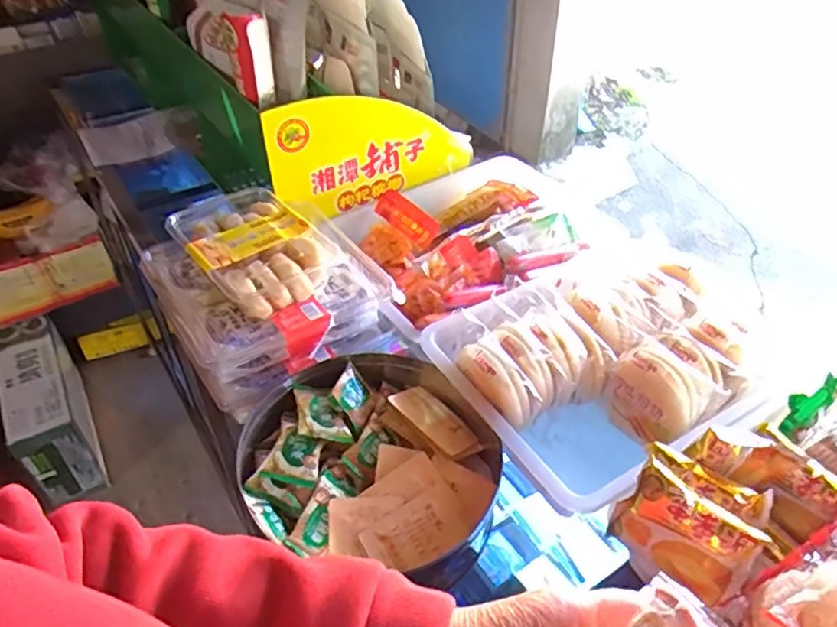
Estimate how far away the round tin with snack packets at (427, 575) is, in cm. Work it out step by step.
Edge pixels: (254, 410), (487, 536)
Real size ≈ 24.5 cm
Size in the image = √((487 − 254)² + (536 − 410)²) = 265 px
Focal length ≈ 610 px
Depth = focal length × real size ÷ size in the image = 610 × 24.5 ÷ 265 = 56.4 cm
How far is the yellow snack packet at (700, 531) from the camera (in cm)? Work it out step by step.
Edge pixels: (622, 499), (744, 583)
Real size ≈ 10.7 cm
Size in the image = √((744 − 622)² + (583 − 499)²) = 148 px
Depth = focal length × real size ÷ size in the image = 610 × 10.7 ÷ 148 = 44.1 cm
